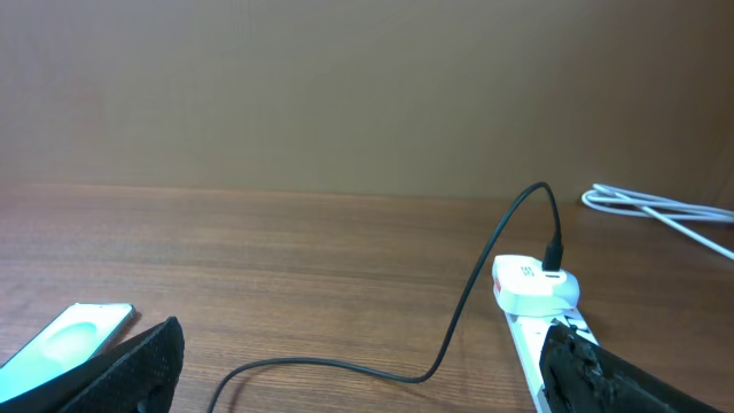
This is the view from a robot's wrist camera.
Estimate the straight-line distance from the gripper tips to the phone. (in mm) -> Around 368 mm to the phone.
